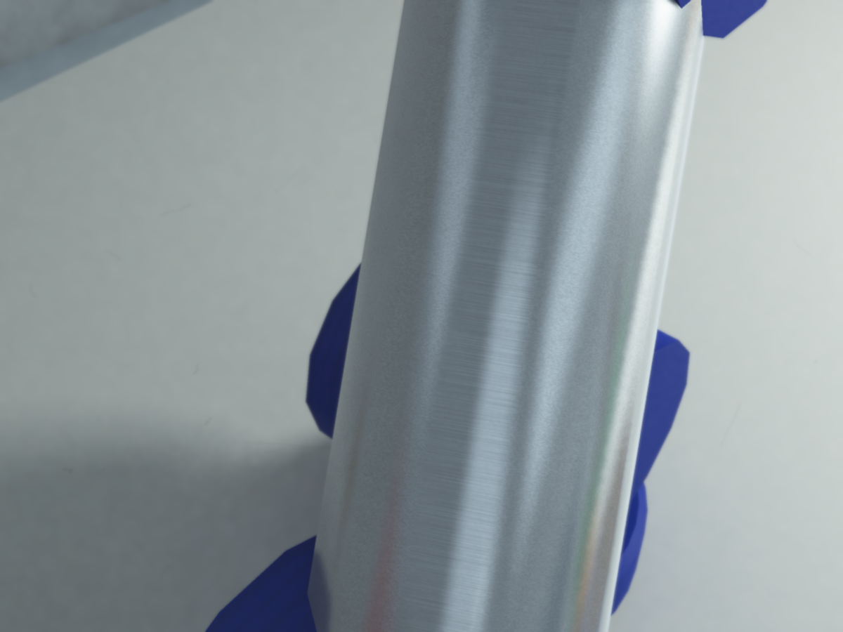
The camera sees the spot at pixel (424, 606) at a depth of two hundred fifteen millimetres.
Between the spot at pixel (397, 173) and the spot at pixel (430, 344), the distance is forty-one millimetres.
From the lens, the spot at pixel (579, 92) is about two hundred fourteen millimetres away.
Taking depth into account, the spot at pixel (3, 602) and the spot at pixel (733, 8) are three hundred sixty-three millimetres apart.
